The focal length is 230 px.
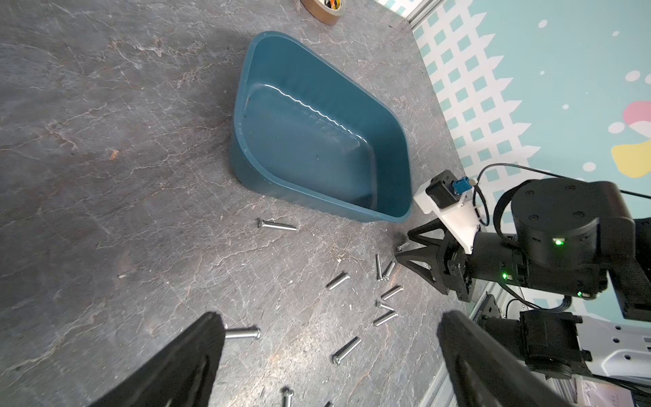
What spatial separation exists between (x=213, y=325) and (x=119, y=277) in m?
0.13

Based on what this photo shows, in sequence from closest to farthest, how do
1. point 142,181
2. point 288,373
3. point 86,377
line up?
point 86,377 → point 142,181 → point 288,373

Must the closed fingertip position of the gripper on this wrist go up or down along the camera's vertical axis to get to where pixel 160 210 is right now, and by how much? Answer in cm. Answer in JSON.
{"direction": "up", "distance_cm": 4.0}

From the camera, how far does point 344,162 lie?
0.34 metres

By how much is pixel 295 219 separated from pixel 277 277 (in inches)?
2.48

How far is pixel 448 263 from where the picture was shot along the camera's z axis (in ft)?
0.96

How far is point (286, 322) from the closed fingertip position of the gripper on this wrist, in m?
0.15

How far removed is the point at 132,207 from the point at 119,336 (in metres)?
0.09

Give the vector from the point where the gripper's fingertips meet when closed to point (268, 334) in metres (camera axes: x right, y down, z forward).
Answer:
(-0.056, 0.071, 0.119)

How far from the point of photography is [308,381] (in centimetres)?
22.5

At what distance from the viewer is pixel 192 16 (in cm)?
25.0

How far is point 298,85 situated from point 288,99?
0.02 metres

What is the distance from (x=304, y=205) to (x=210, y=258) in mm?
111

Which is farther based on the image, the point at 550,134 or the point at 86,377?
the point at 550,134

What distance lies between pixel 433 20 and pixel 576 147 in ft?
1.65

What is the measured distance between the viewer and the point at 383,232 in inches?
13.95

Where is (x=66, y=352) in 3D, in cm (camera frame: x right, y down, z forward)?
(-16.2, 9.0, 14.0)

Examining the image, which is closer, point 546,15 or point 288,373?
point 288,373

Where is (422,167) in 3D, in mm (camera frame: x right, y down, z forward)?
(204, -61, 489)

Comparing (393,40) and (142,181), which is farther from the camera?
(393,40)

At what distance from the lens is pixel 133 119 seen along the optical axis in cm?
19.3

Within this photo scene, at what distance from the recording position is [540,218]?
205mm

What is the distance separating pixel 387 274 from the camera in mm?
330

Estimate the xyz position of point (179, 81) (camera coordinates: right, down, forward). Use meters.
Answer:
(-0.147, -0.107, 0.224)

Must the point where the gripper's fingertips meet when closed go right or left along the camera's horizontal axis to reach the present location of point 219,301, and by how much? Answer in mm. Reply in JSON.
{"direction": "left", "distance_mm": 94}

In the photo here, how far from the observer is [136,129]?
19.2cm

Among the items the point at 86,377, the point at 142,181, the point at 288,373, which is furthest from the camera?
the point at 288,373
